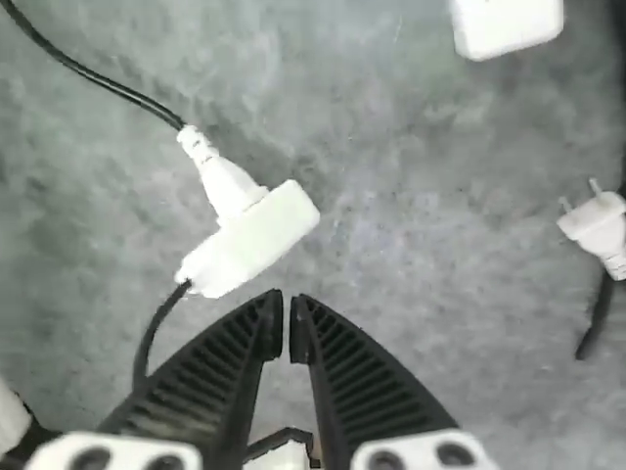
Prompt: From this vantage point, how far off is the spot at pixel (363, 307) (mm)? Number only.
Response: 215

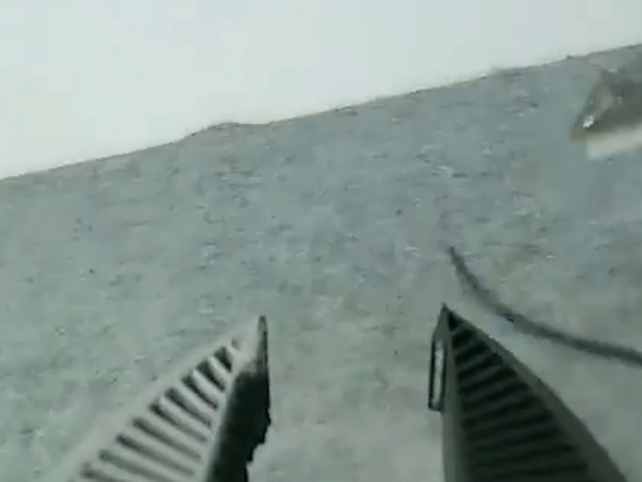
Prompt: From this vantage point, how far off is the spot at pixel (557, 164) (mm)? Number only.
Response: 349

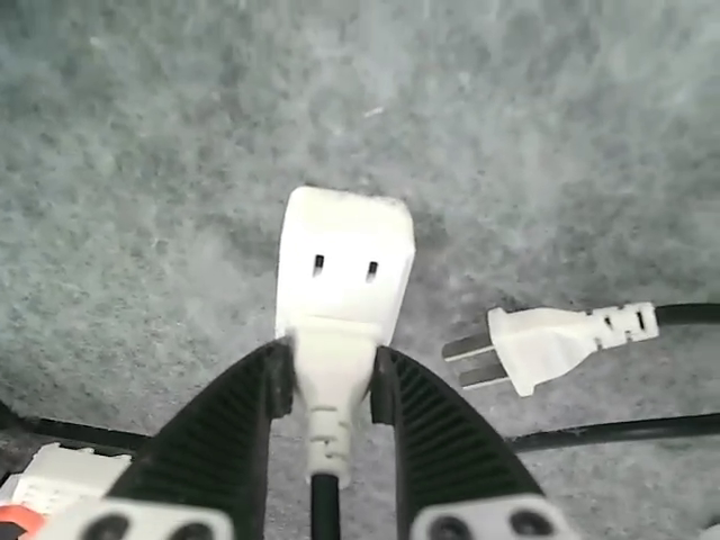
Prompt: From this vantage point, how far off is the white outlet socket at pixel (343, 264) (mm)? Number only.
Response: 127

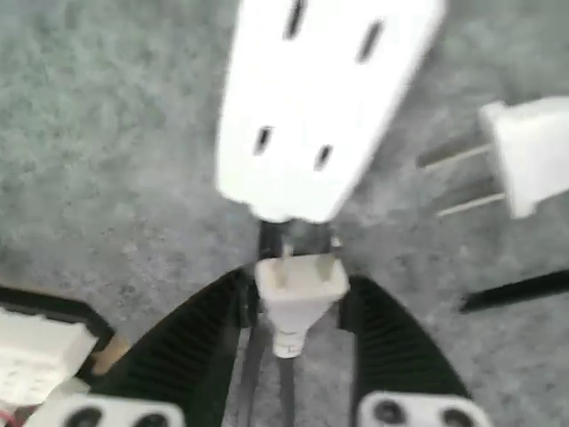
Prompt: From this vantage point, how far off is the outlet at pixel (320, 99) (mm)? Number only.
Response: 80

